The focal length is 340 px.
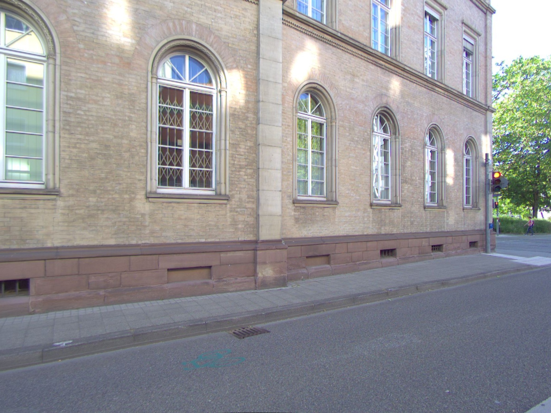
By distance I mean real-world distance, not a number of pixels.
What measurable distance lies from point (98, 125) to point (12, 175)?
1656 mm

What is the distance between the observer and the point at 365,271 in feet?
29.0

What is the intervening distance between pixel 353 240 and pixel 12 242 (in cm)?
740

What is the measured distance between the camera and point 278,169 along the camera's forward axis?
7.26 m

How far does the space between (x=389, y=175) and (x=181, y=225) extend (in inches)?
281

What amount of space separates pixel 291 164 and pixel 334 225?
2067 millimetres

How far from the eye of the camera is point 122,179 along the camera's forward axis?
5.64 metres

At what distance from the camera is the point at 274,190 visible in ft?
23.0

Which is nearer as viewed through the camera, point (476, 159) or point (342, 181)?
point (342, 181)

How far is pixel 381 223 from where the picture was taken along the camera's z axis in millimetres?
10217

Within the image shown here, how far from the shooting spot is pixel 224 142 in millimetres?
6582

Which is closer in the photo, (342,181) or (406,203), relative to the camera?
(342,181)

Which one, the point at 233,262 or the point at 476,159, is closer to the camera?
the point at 233,262

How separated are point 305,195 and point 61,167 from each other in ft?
17.4

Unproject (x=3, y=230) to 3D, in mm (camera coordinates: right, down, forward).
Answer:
(-3992, 342, 4802)

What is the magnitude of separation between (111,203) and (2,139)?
199 cm

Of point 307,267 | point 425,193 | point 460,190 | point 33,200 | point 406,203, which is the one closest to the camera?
point 33,200

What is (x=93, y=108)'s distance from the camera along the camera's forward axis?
5443 millimetres

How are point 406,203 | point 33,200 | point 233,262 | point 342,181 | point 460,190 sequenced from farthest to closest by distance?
point 460,190 → point 406,203 → point 342,181 → point 233,262 → point 33,200

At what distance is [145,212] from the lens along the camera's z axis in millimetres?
5866

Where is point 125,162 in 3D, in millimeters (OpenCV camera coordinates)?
(-2556, -717, 5675)

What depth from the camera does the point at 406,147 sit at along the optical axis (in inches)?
438

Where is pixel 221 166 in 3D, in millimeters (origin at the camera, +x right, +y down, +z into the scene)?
(-1060, -763, 6596)
